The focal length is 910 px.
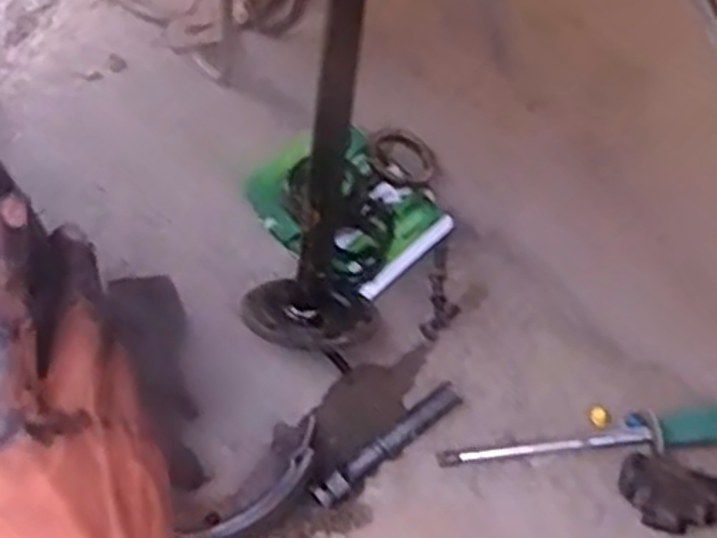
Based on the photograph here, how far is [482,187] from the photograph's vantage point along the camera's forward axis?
76.4 cm

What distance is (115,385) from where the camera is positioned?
1.276 ft

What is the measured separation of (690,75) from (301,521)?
480 mm

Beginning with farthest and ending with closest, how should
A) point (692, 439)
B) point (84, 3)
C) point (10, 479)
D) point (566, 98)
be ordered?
point (84, 3) > point (566, 98) > point (692, 439) > point (10, 479)

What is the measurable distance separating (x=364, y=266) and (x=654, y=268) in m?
0.229

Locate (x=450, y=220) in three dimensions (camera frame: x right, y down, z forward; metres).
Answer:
(0.075, -0.040, 0.748)

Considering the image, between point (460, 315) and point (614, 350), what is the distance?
0.394 feet

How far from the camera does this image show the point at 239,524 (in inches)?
24.32

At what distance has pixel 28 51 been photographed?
85.6cm

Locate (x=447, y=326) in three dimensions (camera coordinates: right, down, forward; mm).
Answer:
(70, 45, 720)

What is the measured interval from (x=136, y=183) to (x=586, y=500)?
44.8 centimetres

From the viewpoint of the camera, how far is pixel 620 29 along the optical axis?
0.808 m

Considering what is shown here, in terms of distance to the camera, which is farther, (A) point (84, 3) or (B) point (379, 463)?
(A) point (84, 3)

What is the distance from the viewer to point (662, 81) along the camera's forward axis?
2.538 feet

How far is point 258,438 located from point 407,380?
0.123m

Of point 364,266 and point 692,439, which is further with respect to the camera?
point 364,266

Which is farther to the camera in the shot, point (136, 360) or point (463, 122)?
point (463, 122)

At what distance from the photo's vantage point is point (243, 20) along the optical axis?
829mm

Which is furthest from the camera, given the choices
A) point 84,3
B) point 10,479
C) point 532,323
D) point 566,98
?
point 84,3

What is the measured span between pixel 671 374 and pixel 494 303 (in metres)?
0.141

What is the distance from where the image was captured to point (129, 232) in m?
0.763

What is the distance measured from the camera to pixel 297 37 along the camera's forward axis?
2.749ft

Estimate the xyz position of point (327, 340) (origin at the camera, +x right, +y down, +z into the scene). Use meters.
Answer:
(-0.022, 0.051, 0.652)
